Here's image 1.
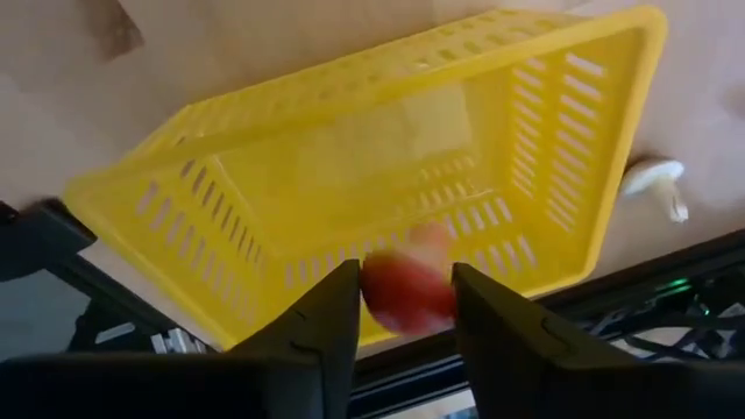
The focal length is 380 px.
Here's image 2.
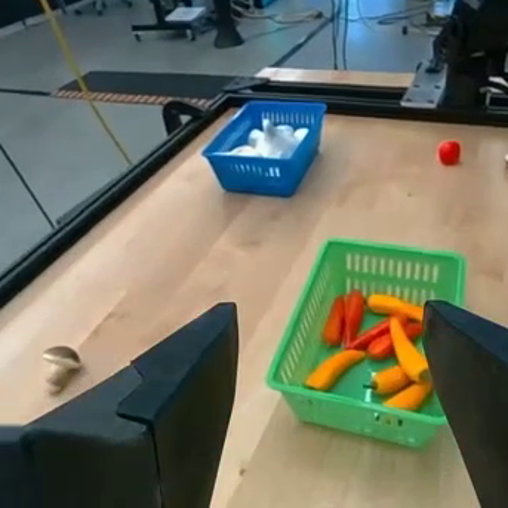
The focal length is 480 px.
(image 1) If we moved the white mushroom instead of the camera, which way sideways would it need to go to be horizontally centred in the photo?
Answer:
left
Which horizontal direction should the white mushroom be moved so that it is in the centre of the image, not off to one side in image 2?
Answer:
right
